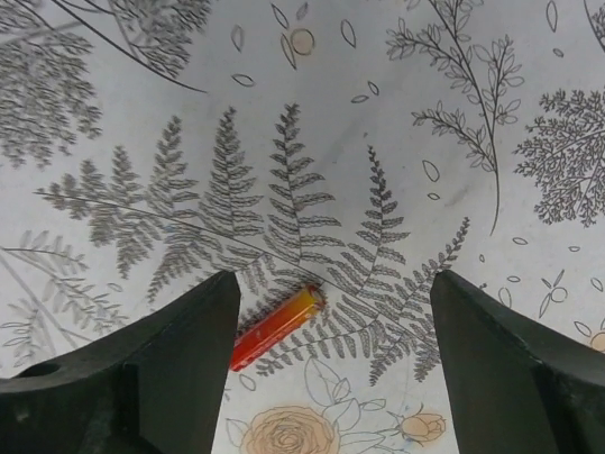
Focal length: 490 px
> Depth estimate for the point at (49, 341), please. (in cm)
18.9 centimeters
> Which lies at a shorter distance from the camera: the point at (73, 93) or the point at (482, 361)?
the point at (482, 361)
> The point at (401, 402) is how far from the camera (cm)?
19.9 centimeters
